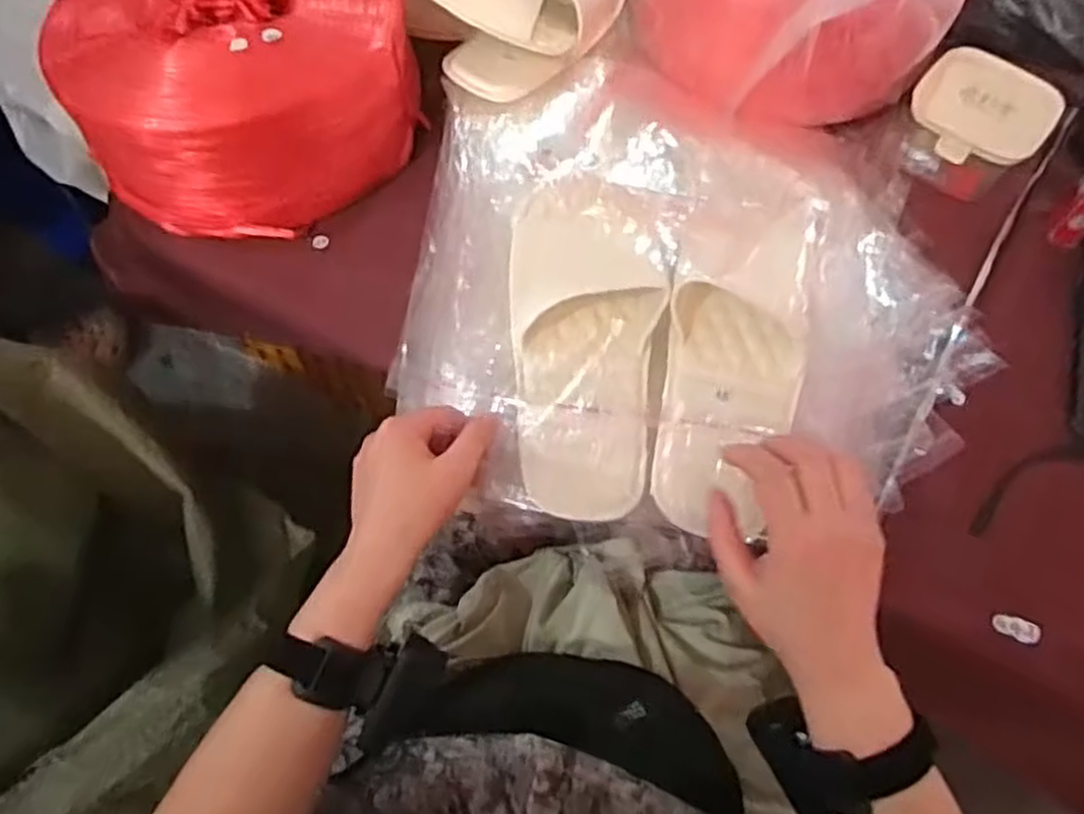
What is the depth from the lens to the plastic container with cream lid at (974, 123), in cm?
69.1
